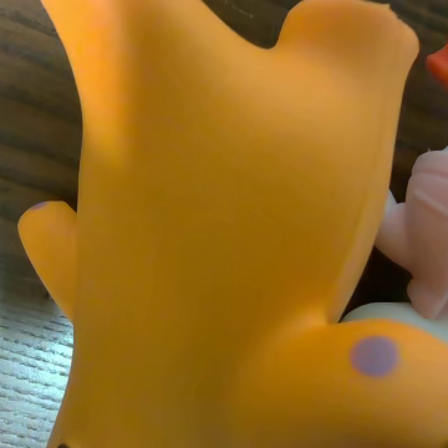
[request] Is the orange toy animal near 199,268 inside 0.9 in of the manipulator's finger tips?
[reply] No.
